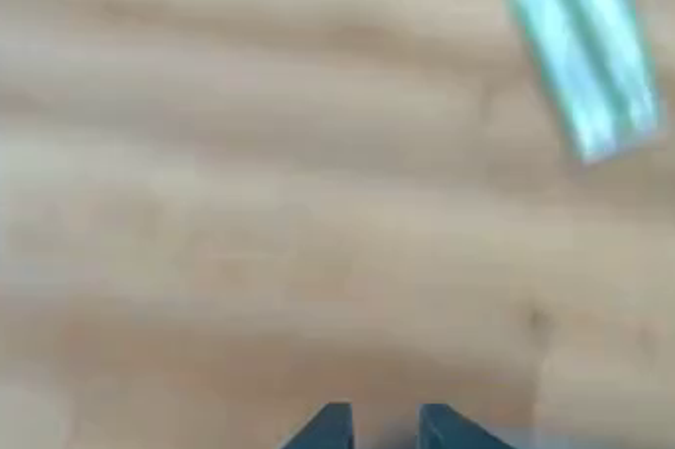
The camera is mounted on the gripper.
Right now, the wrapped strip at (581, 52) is 21 centimeters from the gripper tips.
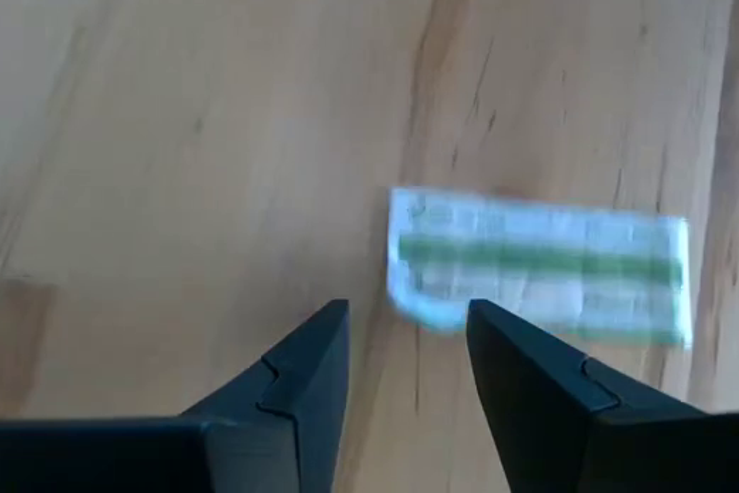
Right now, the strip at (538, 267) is 4 centimeters from the gripper tips.
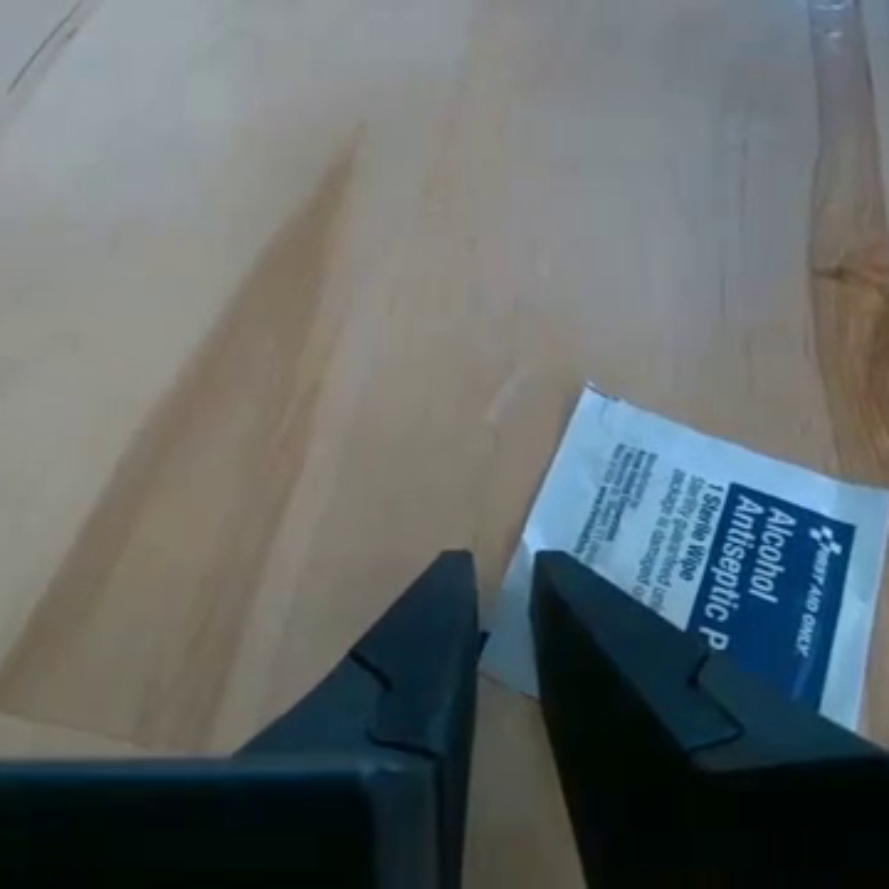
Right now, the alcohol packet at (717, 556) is 3 centimeters from the gripper tips.
